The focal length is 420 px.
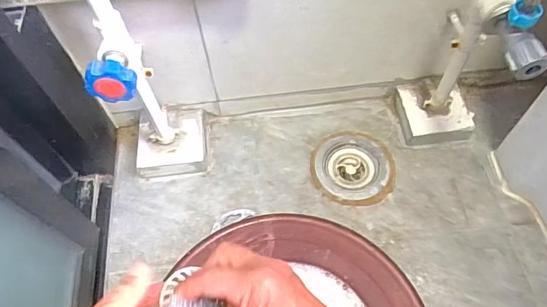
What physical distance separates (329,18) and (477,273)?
41.8 centimetres

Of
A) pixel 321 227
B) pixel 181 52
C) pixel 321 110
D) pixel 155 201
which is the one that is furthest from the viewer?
pixel 321 110

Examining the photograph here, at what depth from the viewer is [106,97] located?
0.46 metres

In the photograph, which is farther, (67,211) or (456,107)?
(456,107)

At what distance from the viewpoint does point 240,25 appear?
0.56 m

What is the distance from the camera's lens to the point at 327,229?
515mm

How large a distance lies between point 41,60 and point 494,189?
674mm

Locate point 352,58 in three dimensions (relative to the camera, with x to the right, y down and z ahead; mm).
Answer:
(124, -149, 656)

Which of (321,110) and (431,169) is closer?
(431,169)

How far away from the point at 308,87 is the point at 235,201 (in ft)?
0.74

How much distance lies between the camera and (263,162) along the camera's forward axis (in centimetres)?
69.4

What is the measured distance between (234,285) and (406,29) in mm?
472

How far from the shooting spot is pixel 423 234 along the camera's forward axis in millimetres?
626

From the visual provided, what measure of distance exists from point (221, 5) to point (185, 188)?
0.29 meters

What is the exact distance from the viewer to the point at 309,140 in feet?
2.33

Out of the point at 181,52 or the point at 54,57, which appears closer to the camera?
the point at 54,57

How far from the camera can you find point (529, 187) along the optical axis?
62.5 cm

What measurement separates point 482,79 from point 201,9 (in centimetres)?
50.8

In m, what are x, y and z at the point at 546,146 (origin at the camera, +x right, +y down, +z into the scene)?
(0.373, -0.009, 0.574)

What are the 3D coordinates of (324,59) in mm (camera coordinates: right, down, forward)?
(79, -147, 654)

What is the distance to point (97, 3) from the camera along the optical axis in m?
0.45

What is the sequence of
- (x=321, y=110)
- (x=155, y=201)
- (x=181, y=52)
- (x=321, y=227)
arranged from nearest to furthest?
(x=321, y=227) → (x=181, y=52) → (x=155, y=201) → (x=321, y=110)

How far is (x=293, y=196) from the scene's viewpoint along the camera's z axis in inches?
26.07
